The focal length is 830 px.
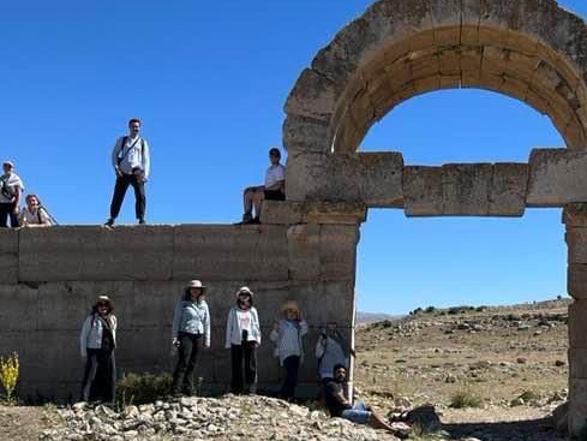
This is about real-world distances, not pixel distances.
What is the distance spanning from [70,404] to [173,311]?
1694 millimetres

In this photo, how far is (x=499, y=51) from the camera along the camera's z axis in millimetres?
11461

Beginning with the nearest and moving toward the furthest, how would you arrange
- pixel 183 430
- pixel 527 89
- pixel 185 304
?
pixel 183 430 → pixel 185 304 → pixel 527 89

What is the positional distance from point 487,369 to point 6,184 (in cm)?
1214

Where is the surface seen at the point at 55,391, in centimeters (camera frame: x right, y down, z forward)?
(-299, 218, 1085)

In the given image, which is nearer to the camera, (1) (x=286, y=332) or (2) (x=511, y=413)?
(1) (x=286, y=332)

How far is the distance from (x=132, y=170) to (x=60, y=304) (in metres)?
1.96

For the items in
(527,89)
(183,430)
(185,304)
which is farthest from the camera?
(527,89)

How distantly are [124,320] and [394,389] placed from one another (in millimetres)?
6224

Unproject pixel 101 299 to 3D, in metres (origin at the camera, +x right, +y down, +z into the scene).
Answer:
(-2.16, 0.92, 9.76)

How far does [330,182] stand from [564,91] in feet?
11.7

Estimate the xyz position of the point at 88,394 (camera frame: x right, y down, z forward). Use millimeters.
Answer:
(-2352, 2020, 9818)

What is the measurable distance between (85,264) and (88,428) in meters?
3.41

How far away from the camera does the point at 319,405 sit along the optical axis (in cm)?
948

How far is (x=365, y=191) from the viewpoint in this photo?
424 inches

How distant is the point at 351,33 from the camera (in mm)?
10923

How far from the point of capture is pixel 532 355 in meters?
23.1

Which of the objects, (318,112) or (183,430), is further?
(318,112)

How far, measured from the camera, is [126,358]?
10839 mm

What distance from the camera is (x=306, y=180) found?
10.9m

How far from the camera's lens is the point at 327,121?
10.9 m

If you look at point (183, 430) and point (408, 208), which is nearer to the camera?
point (183, 430)

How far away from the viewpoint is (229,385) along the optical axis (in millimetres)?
10469
